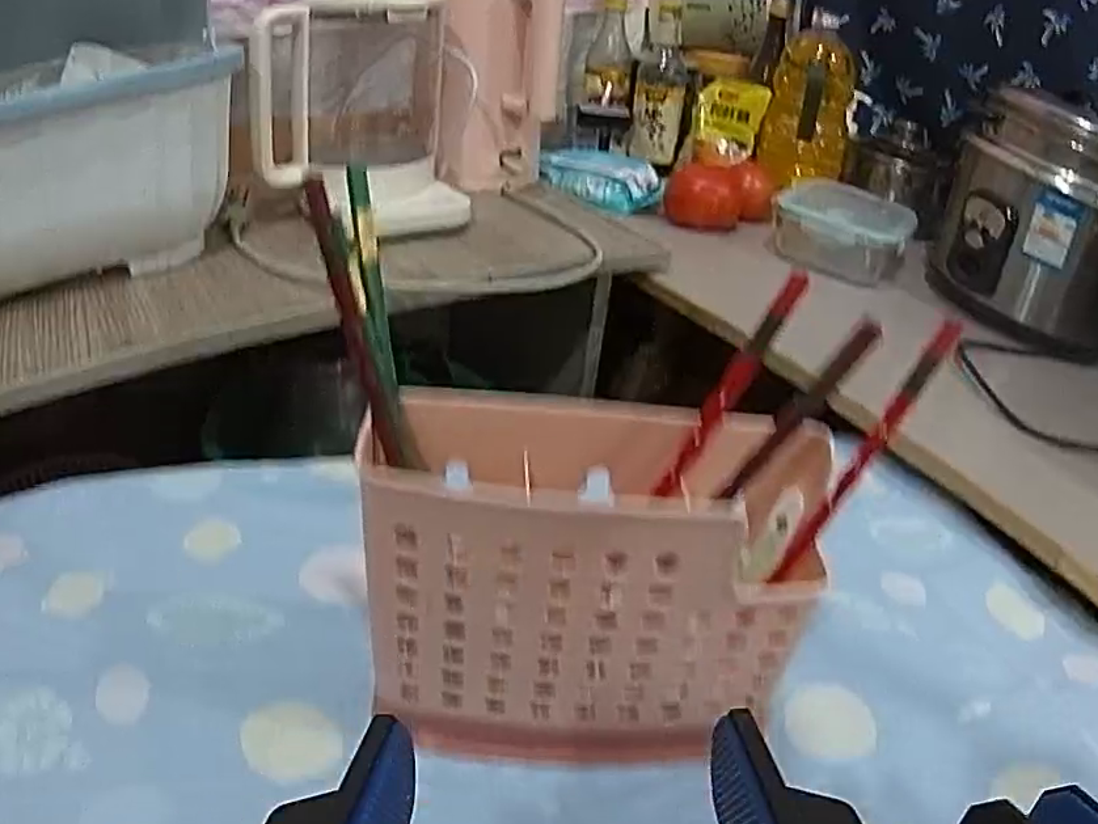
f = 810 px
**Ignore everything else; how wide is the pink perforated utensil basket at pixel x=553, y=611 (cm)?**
That'd be about 17.8 cm.

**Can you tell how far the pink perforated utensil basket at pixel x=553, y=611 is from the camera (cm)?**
About 30.5 cm from the camera.

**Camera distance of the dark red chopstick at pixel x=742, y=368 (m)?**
0.314 m or so.

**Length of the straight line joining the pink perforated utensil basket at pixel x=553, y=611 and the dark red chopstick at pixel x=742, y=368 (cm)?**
I'd say 12.2 cm.

